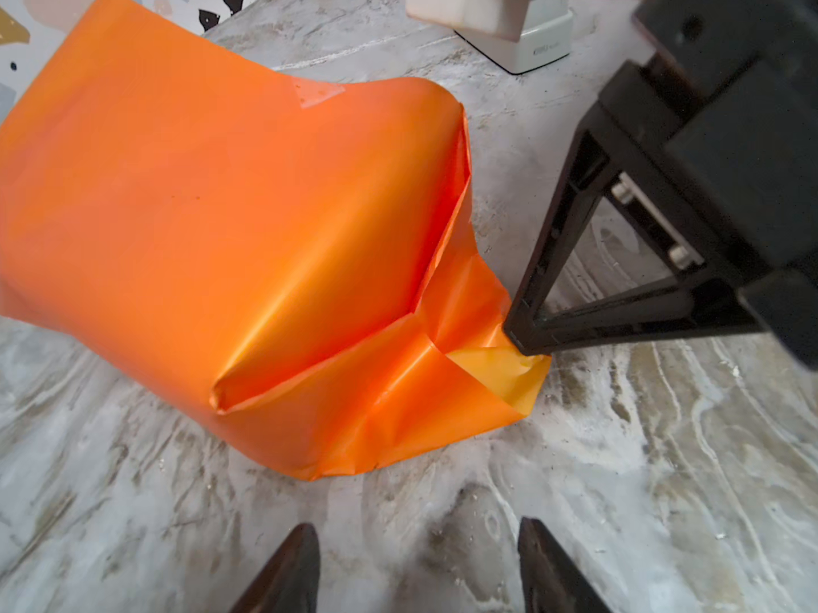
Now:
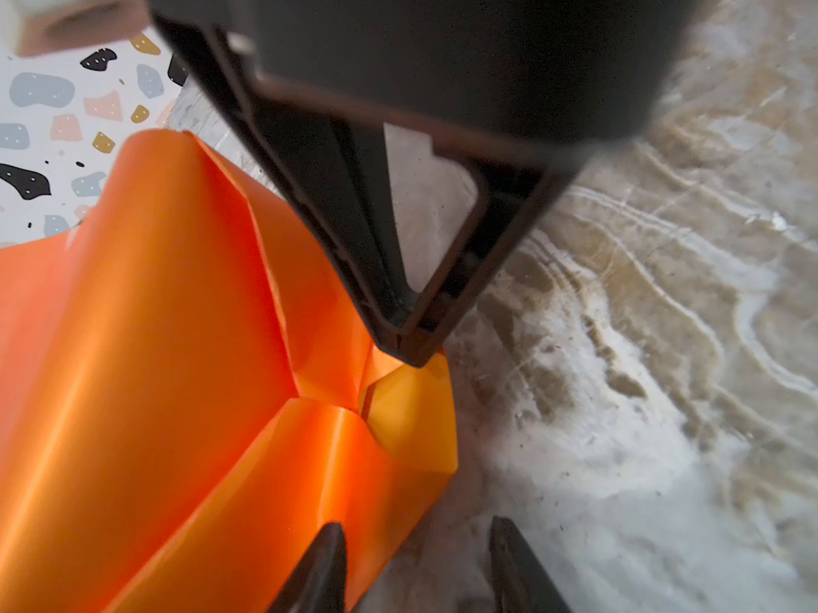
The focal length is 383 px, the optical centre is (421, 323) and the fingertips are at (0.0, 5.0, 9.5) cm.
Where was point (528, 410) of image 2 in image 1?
[555, 396]
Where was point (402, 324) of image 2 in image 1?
[544, 329]
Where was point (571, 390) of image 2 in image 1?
[587, 398]
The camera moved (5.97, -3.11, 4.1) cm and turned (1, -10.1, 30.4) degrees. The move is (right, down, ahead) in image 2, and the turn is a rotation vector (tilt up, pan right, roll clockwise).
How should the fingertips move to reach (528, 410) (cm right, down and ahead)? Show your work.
Match in image 1: (555, 396)
Lens distortion: small
Without the rotation = (555, 396) rotated by (-1, 10.1, -30.4) degrees = (657, 306)
Shift in x = 657 − 528 = 129 px
Pixels from centre = 657 − 421 = 236 px
Depth = (focal length × move right − pixels from centre × move ahead) / shift = (383 × 5.97 − 236 × 4.1) / 129 = (2286.51 − 967.6) / 129 = 1318.91 / 129 = 10.2 cm
Right of the camera = (x − centre x) × depth / focal length = (528 − 421) × 10.2 / 383 = 2.8 cm
Down from the camera = (y − centre y) × depth / focal length = (410 − 323) × 10.2 / 383 = 2.3 cm
From the fingertips = (right, down, depth) − fingertips = (2.8, 2.3, 10.2) − (0.0, 5.0, 9.5) = (2.8, -2.7, 0.7) cm
Would closing now pinch that exact spot? no
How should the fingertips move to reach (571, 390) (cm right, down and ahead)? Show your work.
Match in image 1: (587, 398)
Lens distortion: small
Without the rotation = (587, 398) rotated by (-1, 10.1, -30.4) degrees = (692, 290)
Shift in x = 692 − 571 = 121 px
Pixels from centre = 692 − 421 = 271 px
Depth = (focal length × move right − pixels from centre × move ahead) / shift = (383 × 5.97 − 271 × 4.1) / 121 = (2286.51 − 1111.1) / 121 = 1175.41 / 121 = 9.7 cm
Right of the camera = (x − centre x) × depth / focal length = (571 − 421) × 9.7 / 383 = 3.8 cm
Down from the camera = (y − centre y) × depth / focal length = (390 − 323) × 9.7 / 383 = 1.7 cm
From the fingertips = (right, down, depth) − fingertips = (3.8, 1.7, 9.7) − (0.0, 5.0, 9.5) = (3.8, -3.3, 0.2) cm
Would closing now pinch that exact spot? no
